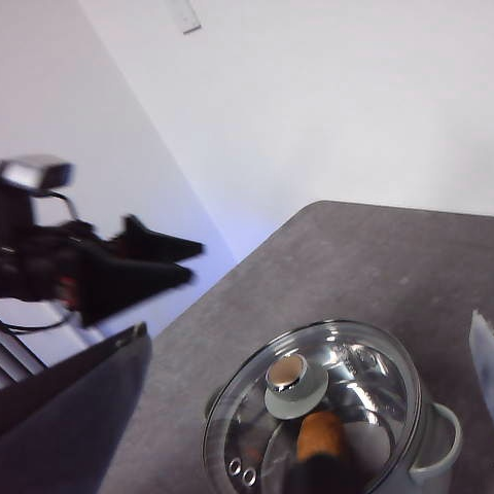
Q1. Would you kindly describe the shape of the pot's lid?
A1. The lid is round.

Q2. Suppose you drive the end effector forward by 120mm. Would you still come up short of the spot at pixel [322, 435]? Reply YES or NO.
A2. YES

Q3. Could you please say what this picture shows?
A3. A pot with a clear lid sits on a dark grey tabletop against white walls, with a blurry black robot arm on the left and a brown object with a dark end at the lid.

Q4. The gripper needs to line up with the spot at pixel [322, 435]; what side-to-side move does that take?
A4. right 9mm

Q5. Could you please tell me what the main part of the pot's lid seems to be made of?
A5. Clear glass

